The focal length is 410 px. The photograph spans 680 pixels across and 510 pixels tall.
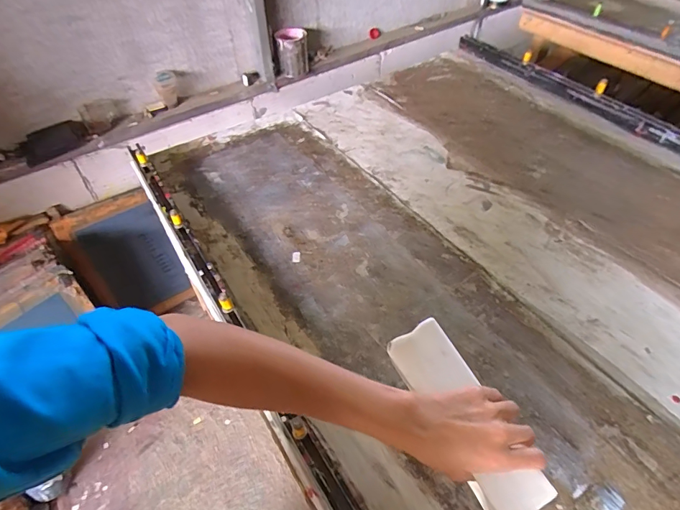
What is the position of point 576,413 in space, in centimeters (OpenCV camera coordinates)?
(30.1, 20.1, 51.8)

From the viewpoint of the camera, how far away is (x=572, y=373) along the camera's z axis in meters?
0.552

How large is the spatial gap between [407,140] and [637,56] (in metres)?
0.892

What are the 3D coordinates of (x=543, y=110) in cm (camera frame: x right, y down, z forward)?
(49.5, -35.2, 98.9)

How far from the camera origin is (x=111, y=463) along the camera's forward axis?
48.13 inches

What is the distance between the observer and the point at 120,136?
1258 millimetres

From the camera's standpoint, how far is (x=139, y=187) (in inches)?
52.05

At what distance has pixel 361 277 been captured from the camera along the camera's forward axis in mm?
662

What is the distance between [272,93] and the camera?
1.480m

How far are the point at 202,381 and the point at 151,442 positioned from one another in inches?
45.48

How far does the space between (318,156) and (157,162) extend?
34.6cm

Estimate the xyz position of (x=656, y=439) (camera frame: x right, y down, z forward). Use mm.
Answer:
(382, 223, 491)

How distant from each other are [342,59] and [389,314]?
1284 mm

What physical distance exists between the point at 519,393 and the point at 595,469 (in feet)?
0.362

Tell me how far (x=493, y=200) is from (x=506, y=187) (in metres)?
0.055

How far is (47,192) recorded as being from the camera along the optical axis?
3.952 ft

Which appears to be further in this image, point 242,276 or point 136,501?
point 136,501

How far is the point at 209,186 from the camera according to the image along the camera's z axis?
0.828m

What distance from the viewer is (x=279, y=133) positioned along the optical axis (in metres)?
0.953

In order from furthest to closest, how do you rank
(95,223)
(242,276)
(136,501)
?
(95,223), (136,501), (242,276)

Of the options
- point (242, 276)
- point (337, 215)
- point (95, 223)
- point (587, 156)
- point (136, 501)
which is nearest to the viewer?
point (242, 276)

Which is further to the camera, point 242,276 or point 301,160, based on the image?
point 301,160
